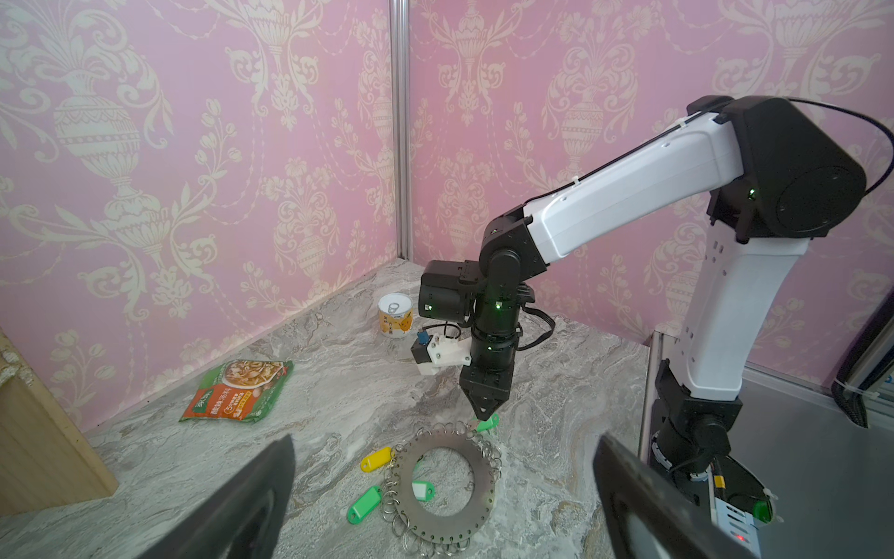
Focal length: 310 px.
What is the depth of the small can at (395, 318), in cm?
64.1
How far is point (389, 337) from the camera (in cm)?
68.2
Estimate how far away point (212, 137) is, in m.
0.54
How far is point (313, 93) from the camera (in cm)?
66.4
